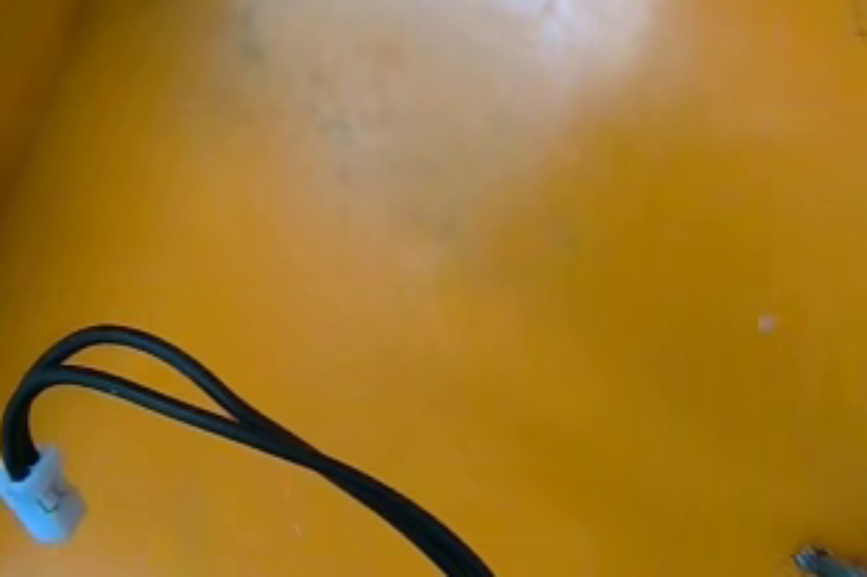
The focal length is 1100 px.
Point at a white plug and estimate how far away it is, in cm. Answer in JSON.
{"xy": [45, 500], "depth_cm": 19.5}
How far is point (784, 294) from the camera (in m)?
0.179
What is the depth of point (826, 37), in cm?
17.0
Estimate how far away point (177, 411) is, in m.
0.177
